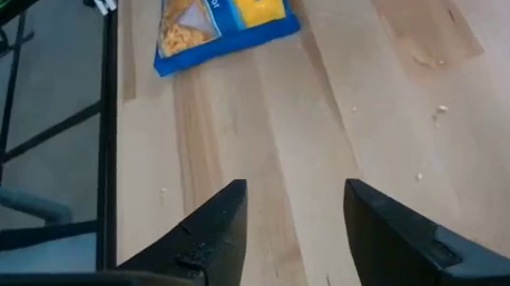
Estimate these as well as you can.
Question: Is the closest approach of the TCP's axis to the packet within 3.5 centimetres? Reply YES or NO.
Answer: NO.

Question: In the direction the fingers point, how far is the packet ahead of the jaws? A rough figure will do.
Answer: About 19 centimetres.

